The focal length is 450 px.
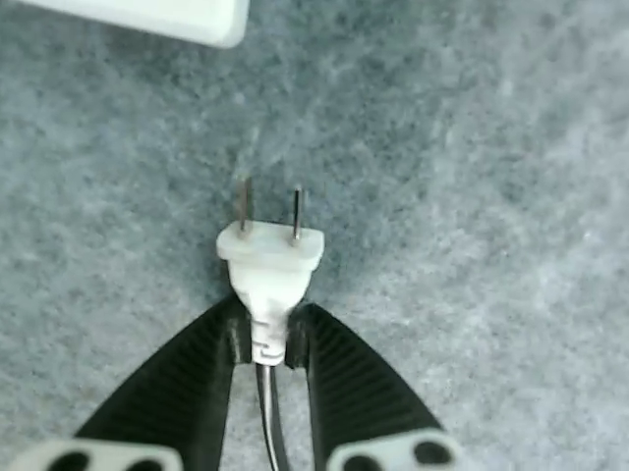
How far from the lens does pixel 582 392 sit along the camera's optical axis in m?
0.138

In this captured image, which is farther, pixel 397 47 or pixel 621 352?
pixel 621 352

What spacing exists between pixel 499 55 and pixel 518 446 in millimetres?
118

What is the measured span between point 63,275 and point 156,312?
26mm

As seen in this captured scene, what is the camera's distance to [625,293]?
5.01 inches

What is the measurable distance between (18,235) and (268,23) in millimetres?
82

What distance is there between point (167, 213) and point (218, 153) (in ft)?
0.069

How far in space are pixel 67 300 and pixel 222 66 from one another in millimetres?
75

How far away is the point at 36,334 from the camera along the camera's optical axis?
124 millimetres

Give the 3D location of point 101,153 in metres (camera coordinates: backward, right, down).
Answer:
(-0.111, -0.051, -0.019)

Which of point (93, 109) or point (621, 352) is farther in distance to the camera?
point (621, 352)

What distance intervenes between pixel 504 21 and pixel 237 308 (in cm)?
9.5

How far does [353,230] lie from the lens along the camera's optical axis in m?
0.119

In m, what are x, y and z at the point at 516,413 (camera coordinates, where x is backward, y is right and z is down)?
(-0.138, 0.064, 0.056)

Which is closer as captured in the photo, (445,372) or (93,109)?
(93,109)

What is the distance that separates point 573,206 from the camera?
119mm

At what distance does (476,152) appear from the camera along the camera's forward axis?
0.114m

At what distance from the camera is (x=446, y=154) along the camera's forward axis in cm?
11.4

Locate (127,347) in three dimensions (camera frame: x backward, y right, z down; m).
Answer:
(-0.126, -0.051, 0.033)

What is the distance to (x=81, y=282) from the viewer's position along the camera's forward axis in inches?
4.71

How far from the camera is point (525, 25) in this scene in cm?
10.5
